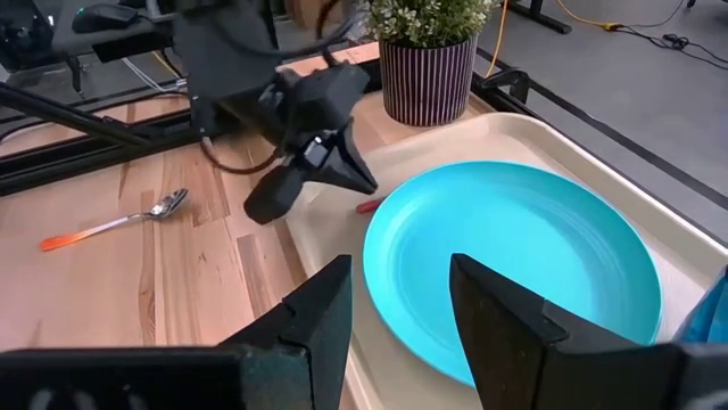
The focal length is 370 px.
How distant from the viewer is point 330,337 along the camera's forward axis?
73 mm

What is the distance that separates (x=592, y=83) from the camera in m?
2.231

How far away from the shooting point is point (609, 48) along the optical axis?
2.533m

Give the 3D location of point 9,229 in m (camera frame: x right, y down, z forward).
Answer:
(-0.434, 0.030, 0.438)

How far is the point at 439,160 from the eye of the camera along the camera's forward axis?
18.68 inches

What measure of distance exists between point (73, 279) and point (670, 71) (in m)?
3.025

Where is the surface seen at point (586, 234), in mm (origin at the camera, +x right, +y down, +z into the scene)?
(212, 29, 362)

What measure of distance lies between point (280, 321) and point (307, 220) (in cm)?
35.2

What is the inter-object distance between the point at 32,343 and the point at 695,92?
289.0 centimetres

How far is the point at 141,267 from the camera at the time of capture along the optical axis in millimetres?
386

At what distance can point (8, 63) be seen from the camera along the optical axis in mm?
2562

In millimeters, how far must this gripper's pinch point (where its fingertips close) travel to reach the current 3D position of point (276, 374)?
68

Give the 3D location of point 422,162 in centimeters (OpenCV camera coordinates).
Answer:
(6.5, -5.4, 47.5)

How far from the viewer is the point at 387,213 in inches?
15.02

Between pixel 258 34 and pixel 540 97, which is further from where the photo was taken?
pixel 540 97

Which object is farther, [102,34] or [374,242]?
[102,34]

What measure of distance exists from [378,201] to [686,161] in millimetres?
1957

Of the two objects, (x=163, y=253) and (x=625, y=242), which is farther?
(x=163, y=253)

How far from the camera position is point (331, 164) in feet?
1.137

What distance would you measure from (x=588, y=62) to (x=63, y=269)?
2881mm

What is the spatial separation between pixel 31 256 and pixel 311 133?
35.2cm

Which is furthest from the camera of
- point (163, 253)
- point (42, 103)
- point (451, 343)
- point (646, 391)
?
point (42, 103)

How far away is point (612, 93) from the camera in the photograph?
213.8 cm

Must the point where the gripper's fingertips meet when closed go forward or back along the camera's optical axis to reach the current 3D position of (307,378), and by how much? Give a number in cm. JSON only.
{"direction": "back", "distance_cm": 5.2}

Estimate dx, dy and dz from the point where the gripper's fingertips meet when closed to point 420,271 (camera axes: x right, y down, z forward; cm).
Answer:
(3.6, 4.6, 24.6)

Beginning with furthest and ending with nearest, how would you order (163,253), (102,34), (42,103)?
1. (102,34)
2. (42,103)
3. (163,253)

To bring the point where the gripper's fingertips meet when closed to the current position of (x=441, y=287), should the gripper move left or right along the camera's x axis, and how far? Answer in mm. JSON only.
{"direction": "right", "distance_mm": 54}
